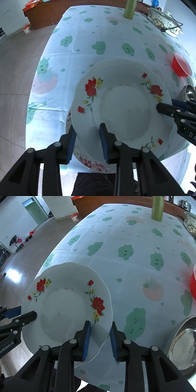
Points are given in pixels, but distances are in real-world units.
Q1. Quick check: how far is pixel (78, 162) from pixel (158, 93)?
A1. 21.8 cm

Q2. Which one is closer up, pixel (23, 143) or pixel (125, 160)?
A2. pixel (125, 160)

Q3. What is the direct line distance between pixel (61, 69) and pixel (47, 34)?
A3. 208.6 cm

